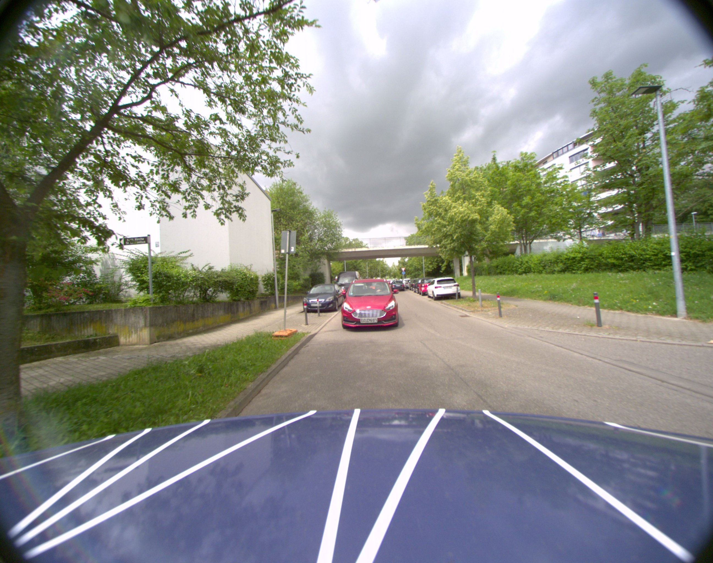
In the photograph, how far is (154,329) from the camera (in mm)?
6755

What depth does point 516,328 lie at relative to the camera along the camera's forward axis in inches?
303

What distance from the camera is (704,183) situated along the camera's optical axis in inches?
332

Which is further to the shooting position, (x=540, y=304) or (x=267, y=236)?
(x=267, y=236)

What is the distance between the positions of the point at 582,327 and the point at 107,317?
12.8 meters

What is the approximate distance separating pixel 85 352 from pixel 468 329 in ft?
33.8

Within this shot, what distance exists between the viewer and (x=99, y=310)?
25.6ft

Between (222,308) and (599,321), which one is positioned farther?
(222,308)

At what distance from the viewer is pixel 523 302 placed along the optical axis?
12.6 meters

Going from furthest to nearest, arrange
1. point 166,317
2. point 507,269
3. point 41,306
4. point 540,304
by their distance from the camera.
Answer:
point 507,269 > point 540,304 > point 41,306 > point 166,317

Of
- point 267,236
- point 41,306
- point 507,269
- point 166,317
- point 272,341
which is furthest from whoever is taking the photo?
point 507,269

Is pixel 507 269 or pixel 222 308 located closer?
pixel 222 308

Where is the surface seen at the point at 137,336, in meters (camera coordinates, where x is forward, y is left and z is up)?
(6.50, 5.72, -1.34)

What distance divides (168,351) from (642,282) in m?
16.6

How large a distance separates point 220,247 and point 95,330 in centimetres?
654

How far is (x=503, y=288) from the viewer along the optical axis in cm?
1669

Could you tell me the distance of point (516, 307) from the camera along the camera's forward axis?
1140cm

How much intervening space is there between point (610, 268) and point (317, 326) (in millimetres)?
14107

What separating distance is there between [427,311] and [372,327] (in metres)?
6.10

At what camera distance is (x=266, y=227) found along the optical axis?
18393 millimetres

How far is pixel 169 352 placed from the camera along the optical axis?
6337 millimetres

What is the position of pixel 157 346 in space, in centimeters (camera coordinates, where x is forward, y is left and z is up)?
(678, 543, -168)

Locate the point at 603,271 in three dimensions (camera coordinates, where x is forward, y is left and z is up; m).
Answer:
(12.55, -12.33, 0.62)
